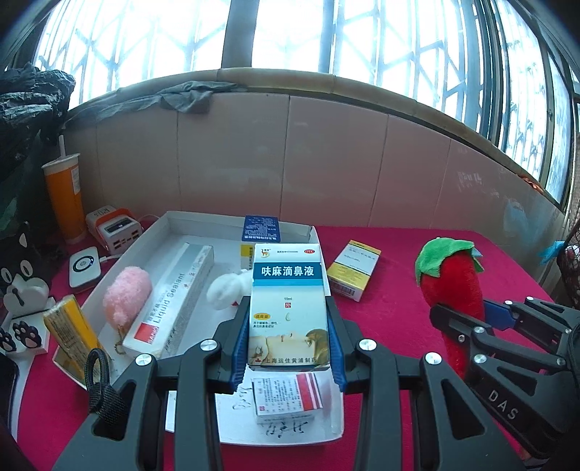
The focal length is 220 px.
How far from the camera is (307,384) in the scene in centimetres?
14.3

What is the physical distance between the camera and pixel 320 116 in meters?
0.351

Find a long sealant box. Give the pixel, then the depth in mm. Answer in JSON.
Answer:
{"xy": [174, 301], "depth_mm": 199}

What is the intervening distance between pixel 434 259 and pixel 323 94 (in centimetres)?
37.7

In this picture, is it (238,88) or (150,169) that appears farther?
(150,169)

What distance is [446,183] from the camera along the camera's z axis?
0.446 meters

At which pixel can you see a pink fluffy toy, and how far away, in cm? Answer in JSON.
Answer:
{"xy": [127, 295], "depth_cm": 16.3}

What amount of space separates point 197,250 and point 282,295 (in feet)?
0.682

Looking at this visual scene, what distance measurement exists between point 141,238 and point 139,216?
168 millimetres

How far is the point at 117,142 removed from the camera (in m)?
0.307

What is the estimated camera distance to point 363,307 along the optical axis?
265 millimetres

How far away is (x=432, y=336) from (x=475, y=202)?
20.61 inches

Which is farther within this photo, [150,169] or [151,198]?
[151,198]

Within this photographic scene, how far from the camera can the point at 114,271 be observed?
0.209 meters

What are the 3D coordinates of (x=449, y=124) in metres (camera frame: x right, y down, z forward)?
(0.425, -0.315, 0.408)

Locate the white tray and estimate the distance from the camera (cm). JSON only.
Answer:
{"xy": [160, 232], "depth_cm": 32.1}

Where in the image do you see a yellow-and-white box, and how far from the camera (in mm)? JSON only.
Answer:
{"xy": [353, 270], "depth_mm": 295}

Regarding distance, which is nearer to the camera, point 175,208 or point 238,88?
point 238,88

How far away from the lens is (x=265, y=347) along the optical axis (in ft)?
0.297

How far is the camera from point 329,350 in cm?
9.1

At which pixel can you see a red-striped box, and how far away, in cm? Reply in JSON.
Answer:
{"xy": [286, 399], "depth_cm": 13.1}

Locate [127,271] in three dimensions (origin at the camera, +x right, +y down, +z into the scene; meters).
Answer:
(-0.165, 0.029, 0.184)

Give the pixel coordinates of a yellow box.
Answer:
(71, 335)
